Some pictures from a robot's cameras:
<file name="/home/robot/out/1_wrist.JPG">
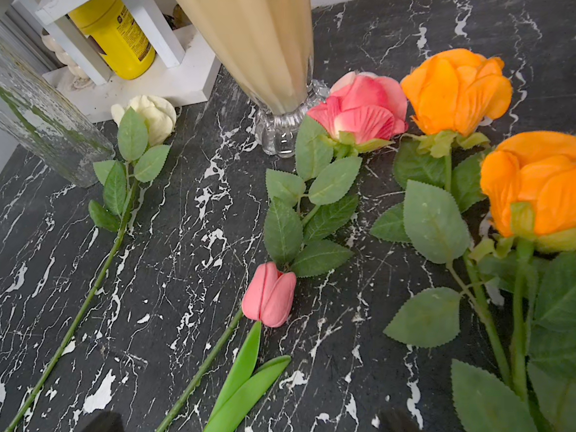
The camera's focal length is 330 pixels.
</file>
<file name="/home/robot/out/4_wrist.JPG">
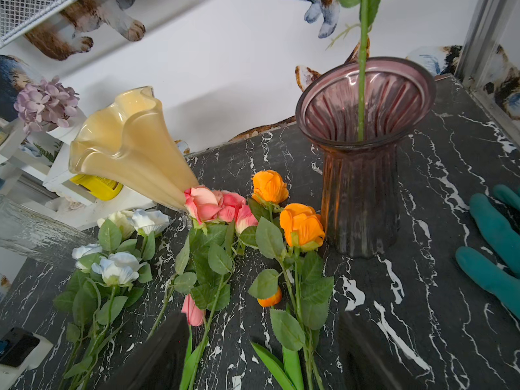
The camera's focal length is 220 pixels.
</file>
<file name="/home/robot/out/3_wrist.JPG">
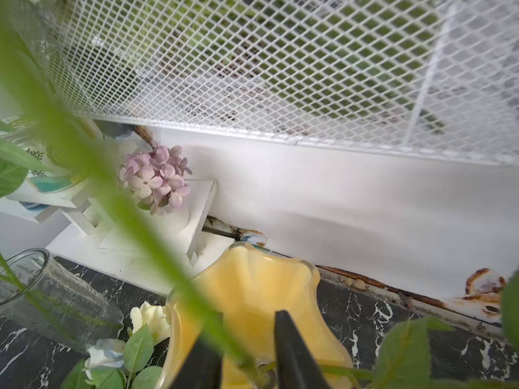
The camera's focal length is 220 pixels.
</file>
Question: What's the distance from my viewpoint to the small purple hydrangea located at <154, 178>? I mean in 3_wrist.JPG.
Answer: 26.1 centimetres.

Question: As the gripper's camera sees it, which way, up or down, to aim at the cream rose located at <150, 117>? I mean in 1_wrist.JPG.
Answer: Up.

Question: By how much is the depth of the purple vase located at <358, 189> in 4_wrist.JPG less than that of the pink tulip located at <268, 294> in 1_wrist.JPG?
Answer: 3.8 centimetres.

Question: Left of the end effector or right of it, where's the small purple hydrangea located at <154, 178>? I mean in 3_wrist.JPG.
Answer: Left.

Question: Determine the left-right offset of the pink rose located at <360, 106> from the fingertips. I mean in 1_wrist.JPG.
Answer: 8.3 centimetres to the right.

